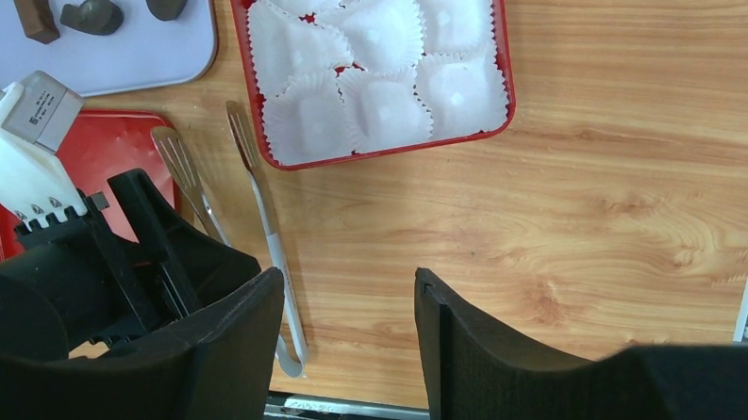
Suppose the picture is rotated 270 degrees counterclockwise. Is the tray located at x=108, y=145 then in the bottom or top half? Answer: top
Where would you grab the tray located at x=108, y=145, its right or left side, to pull it out toward the nearest side edge of the image? Answer: left
